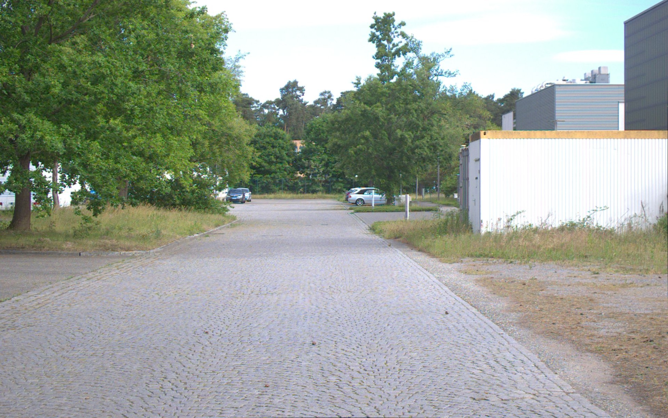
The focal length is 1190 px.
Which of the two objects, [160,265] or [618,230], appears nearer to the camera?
[160,265]

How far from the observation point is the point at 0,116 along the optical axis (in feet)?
95.8

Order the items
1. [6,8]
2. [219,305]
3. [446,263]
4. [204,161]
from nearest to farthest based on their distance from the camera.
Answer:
[219,305] < [446,263] < [6,8] < [204,161]

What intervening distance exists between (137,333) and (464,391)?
4698 mm

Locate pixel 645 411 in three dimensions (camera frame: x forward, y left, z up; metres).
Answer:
(8.17, -2.15, -1.41)

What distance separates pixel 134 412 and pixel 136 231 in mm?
26013

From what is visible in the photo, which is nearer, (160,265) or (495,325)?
(495,325)

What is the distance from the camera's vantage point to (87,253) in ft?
91.2

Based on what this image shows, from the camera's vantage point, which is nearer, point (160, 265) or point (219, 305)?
point (219, 305)

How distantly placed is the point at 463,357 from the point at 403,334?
1610mm

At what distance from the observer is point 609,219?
28463 mm

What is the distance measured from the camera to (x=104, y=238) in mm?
29713

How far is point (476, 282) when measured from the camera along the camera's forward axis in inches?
738

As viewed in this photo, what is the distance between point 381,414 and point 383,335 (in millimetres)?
4023

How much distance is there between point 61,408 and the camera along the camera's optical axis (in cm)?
833

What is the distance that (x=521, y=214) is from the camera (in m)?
28.5

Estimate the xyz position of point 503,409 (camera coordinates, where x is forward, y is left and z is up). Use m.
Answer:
(8.16, -1.18, -1.39)

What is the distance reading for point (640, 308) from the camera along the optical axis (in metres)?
14.6

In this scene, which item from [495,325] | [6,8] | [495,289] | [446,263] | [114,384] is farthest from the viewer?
[6,8]

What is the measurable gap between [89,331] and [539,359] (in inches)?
195

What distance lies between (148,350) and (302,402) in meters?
3.08

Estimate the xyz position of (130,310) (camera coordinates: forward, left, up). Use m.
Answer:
(14.82, 2.50, -1.30)

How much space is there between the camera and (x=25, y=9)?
89.1 feet
